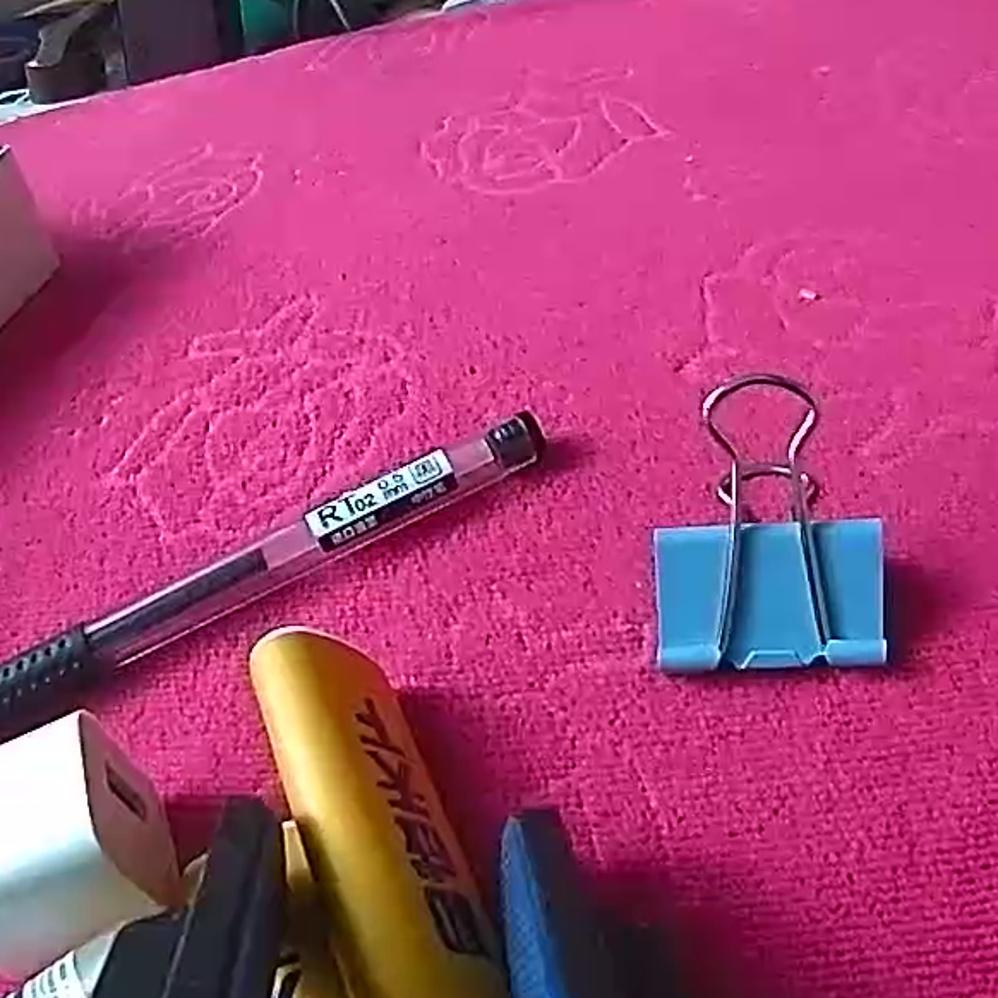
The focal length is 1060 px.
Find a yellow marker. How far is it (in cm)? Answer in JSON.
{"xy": [405, 914], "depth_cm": 11.2}
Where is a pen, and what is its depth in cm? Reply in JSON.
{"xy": [24, 690], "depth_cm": 16.7}
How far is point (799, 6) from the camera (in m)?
0.265
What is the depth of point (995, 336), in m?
0.165
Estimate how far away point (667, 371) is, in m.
0.182
